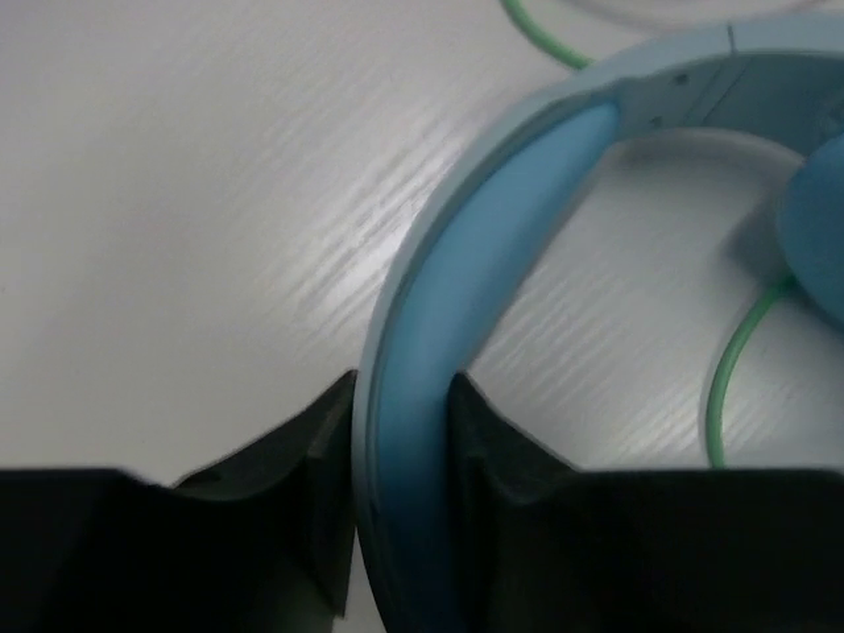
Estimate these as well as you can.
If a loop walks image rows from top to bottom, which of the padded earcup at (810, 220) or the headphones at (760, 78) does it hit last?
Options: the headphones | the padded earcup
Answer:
the padded earcup
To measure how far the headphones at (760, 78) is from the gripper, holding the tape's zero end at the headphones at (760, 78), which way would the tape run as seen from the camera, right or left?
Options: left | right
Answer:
left
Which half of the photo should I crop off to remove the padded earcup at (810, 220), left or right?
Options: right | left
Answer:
right
